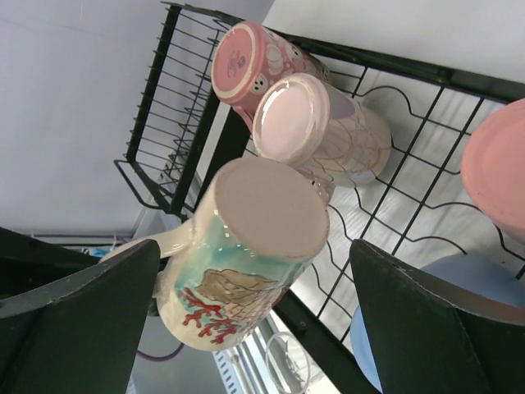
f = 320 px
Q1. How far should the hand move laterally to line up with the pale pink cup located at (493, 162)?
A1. 11.3 cm right.

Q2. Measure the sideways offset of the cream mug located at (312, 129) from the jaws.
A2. 4.3 cm right.

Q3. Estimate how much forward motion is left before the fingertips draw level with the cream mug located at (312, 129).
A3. Around 12.0 cm.

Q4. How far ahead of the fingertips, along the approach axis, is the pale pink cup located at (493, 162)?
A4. Around 3.0 cm.

